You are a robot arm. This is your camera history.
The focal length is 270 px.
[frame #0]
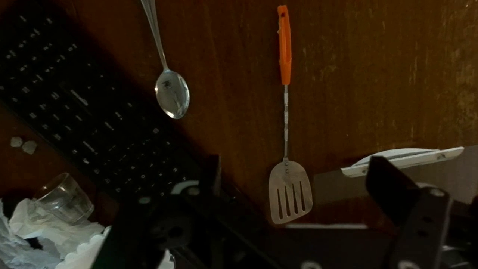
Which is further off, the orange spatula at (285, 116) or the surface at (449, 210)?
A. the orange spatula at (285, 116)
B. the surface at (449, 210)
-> A. the orange spatula at (285, 116)
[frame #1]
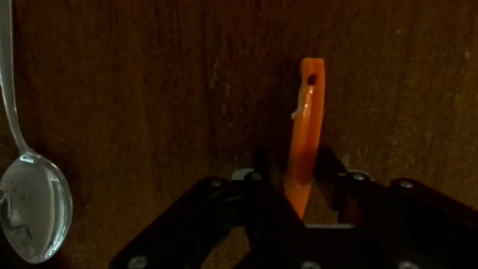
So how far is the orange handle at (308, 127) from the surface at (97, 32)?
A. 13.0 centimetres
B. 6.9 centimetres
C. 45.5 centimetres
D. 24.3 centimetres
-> A. 13.0 centimetres
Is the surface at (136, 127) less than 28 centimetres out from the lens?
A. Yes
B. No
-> A. Yes
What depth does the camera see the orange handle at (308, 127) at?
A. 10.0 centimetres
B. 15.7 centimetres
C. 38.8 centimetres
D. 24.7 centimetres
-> B. 15.7 centimetres
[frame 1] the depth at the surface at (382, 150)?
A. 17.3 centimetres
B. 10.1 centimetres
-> A. 17.3 centimetres
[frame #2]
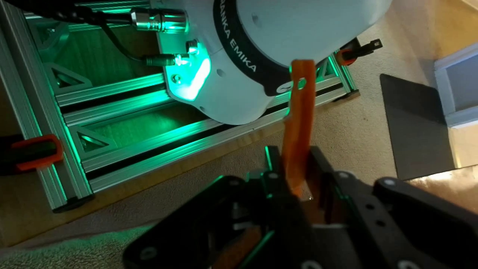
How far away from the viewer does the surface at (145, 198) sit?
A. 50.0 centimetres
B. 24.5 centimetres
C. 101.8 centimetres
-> C. 101.8 centimetres
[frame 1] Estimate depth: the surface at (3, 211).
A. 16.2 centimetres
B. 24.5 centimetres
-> A. 16.2 centimetres
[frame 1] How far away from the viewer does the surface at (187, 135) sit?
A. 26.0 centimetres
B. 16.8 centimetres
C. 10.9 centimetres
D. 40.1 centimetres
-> B. 16.8 centimetres
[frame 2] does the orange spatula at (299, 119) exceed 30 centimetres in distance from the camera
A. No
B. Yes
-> A. No
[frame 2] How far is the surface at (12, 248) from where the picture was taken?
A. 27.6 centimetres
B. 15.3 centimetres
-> A. 27.6 centimetres
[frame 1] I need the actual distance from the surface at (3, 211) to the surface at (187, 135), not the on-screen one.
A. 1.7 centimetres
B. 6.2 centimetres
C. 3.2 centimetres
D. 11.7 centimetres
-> D. 11.7 centimetres
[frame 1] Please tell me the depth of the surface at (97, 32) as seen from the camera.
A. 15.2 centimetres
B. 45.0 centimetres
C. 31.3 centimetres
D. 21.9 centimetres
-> A. 15.2 centimetres
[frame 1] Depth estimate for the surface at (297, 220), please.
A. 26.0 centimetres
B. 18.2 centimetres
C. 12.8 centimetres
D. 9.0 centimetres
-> D. 9.0 centimetres
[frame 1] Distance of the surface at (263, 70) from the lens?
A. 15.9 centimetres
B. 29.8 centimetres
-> A. 15.9 centimetres
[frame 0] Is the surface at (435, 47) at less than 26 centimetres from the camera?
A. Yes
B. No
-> B. No
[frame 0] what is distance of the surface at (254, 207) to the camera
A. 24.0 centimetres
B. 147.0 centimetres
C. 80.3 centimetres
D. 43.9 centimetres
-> D. 43.9 centimetres
